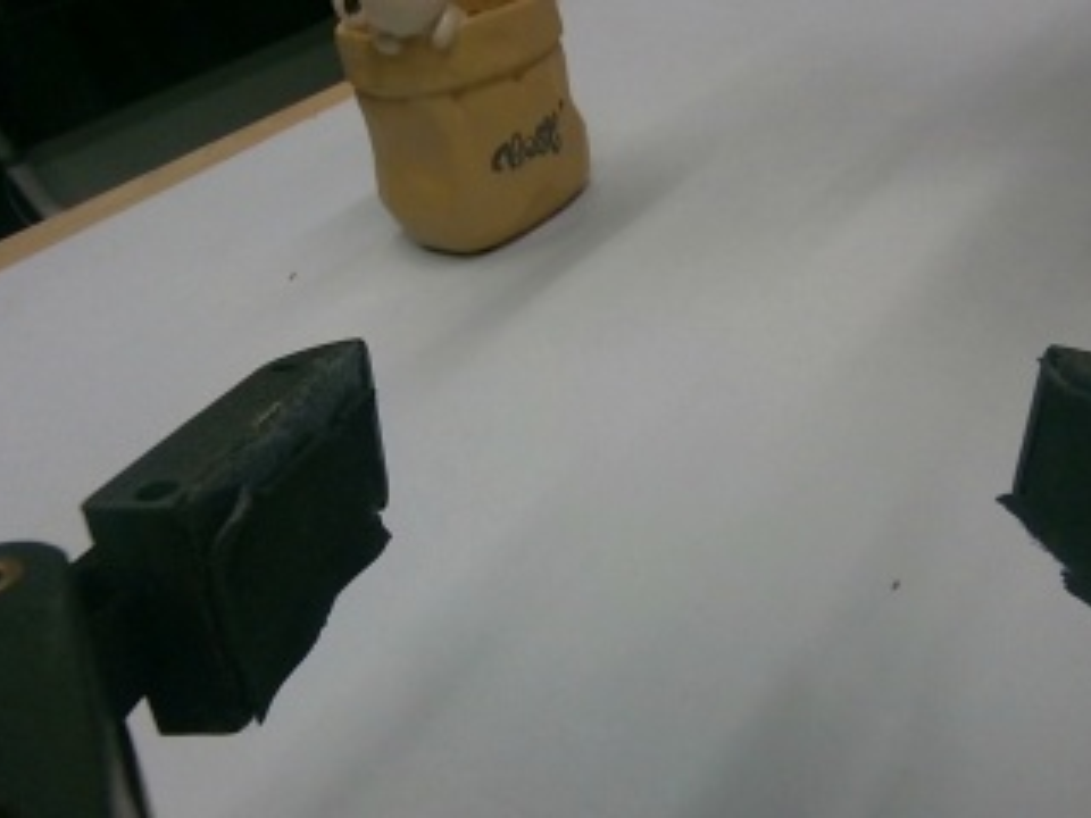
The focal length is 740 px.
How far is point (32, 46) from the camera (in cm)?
131.5
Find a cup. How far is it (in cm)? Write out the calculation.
Location: (465, 117)
Opposite edges: (370, 135), (566, 92)
Apparent span = sqrt((566 - 370)^2 + (135 - 92)^2) = 201 px
True span: about 7.2 cm
Distance = focal length * true span / apparent span = 740 * 7.2 / 201 = 26.5 cm
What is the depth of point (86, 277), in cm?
32.0
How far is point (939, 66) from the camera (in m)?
0.347
